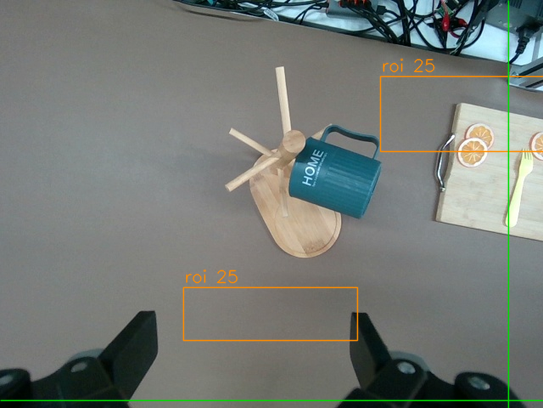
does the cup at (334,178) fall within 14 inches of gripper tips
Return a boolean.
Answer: true
